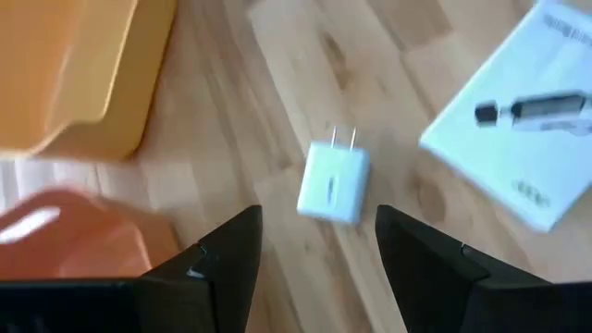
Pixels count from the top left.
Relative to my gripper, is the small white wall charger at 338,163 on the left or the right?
Right, as far as I can tell.
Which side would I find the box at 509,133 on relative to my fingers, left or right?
It's right for the box at 509,133.
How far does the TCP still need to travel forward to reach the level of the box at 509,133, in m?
The box at 509,133 is 0.074 metres ahead.
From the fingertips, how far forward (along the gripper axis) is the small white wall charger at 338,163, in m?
Approx. 0.083 metres.
